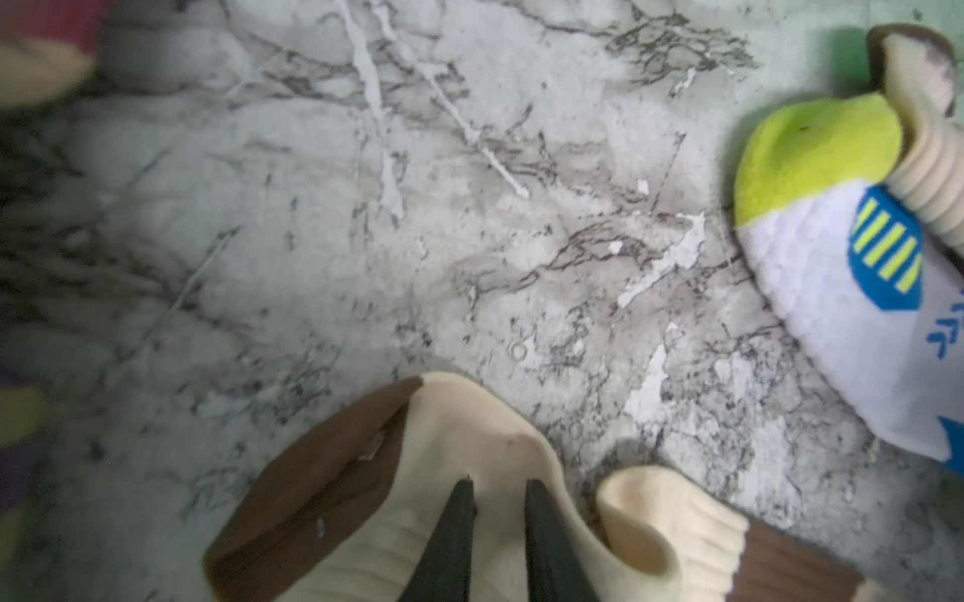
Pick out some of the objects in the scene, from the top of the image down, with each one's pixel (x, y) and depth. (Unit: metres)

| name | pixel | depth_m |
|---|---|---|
| white and yellow sock | [864, 291] | 0.118 |
| brown and beige sock | [724, 555] | 0.114 |

